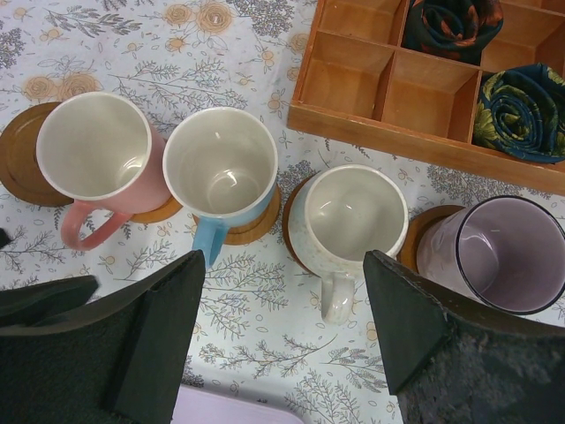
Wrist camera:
Question: Is the gripper to the left of the coaster @ (22, 178) in the image?
(1) Yes (2) No
Answer: 2

Question: Forward distance along the approach axis, fingertips to the white cup @ (350, 211)?
(1) 14 centimetres (2) 28 centimetres
Answer: 1

Question: From the jaws, how far left or right is the wooden compartment box @ (372, 93)?
(1) 9 centimetres left (2) 9 centimetres right
Answer: 2

Question: Quick one: fingertip distance to the blue cup @ (221, 158)?
(1) 12 centimetres (2) 19 centimetres
Answer: 2

Question: What forward distance along the approach axis separates the fingertips from the coaster @ (22, 178)?
(1) 32 centimetres (2) 16 centimetres (3) 23 centimetres
Answer: 2

Question: To center the gripper on the white cup @ (350, 211), go left or right?
(1) left (2) right
Answer: 2

Question: Along the gripper's pointing direction, would the wooden compartment box @ (372, 93) lie beyond a 10 centimetres advance?
(1) Yes (2) No
Answer: 1

